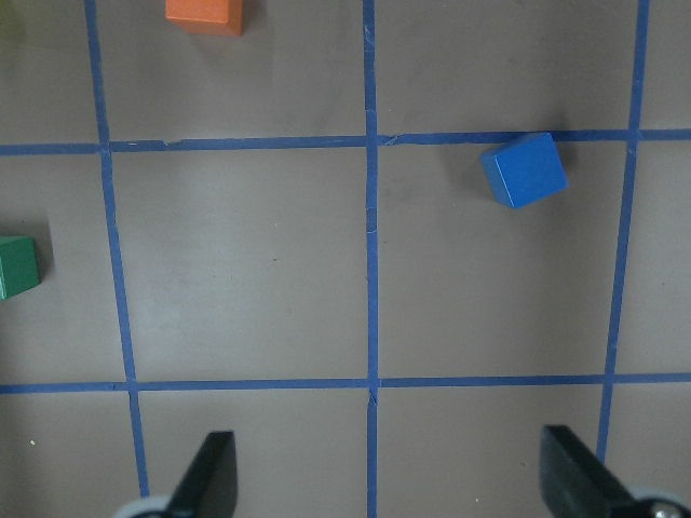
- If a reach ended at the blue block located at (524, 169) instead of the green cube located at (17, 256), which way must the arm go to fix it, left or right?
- Left.
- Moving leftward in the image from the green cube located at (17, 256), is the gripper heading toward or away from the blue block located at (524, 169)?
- Away from.
